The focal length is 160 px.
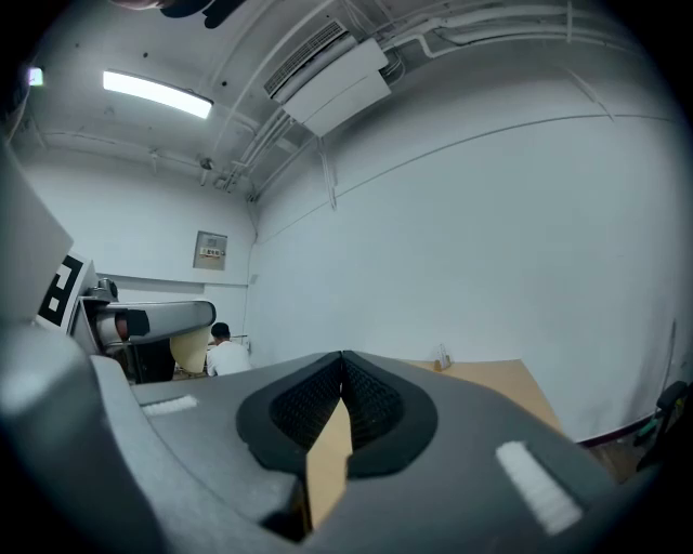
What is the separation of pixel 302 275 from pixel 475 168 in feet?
5.137

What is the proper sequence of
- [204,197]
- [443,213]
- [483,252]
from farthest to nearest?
[204,197]
[443,213]
[483,252]

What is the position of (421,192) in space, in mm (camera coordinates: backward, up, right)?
(-924, 519, 482)

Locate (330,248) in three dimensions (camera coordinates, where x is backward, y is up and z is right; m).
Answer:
(-1.338, 0.210, -0.124)

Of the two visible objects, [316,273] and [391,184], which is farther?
[316,273]

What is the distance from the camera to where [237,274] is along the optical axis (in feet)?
6.725

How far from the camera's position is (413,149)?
96.9 cm

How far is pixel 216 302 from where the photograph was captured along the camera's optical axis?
70.65 inches

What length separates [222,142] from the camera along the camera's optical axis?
4.191 feet

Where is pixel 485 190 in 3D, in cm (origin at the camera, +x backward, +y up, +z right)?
(-68.9, 46.1, 77.8)

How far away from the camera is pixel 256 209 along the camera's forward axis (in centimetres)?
233.0

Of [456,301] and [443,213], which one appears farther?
[443,213]

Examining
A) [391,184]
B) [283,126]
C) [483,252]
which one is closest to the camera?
[483,252]

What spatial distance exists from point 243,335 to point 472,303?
2.543 meters

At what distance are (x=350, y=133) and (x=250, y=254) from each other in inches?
80.22

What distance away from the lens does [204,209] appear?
1.745 m

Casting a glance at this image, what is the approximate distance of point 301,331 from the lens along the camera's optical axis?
1458mm

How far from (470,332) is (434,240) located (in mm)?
535

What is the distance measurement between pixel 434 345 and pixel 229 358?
1512 mm

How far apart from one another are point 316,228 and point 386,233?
694 mm

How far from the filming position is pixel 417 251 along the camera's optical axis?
0.917 m

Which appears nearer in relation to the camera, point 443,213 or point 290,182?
point 443,213

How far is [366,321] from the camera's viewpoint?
1073mm
